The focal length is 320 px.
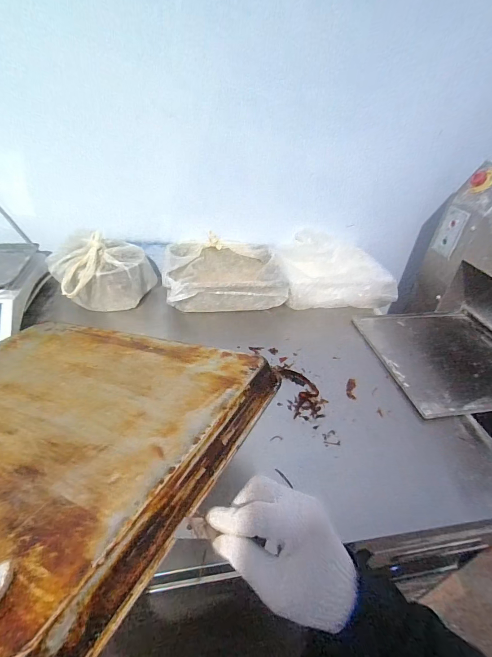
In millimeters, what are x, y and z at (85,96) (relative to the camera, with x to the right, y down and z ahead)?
(-392, -566, 791)

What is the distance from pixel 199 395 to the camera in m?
0.400

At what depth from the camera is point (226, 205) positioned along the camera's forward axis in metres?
0.971

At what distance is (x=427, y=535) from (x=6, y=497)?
1.992ft

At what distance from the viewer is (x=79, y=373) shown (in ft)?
1.601

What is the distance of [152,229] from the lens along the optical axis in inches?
38.34

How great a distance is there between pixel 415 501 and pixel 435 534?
56mm

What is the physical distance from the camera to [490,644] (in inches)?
38.61

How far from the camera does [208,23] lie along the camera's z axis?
70.9 cm

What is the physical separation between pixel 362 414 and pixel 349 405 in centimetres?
3.1

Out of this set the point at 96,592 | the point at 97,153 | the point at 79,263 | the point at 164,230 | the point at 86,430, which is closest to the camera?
the point at 96,592

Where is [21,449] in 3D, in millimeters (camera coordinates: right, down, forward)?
(-248, 133, 358)

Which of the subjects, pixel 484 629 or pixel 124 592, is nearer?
pixel 124 592

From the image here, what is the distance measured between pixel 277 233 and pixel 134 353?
664 mm

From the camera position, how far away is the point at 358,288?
2.952 ft

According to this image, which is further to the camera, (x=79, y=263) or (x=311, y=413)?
(x=79, y=263)

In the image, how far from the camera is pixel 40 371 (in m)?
0.513

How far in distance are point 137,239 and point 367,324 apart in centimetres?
71.7

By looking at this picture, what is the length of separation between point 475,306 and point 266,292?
0.599m

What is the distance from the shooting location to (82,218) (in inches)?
36.47

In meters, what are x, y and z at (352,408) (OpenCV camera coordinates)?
(0.214, 0.161, 0.652)

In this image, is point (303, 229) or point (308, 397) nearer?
point (308, 397)

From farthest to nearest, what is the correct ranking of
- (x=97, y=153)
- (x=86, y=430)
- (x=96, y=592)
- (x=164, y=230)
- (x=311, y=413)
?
(x=164, y=230) → (x=97, y=153) → (x=311, y=413) → (x=86, y=430) → (x=96, y=592)
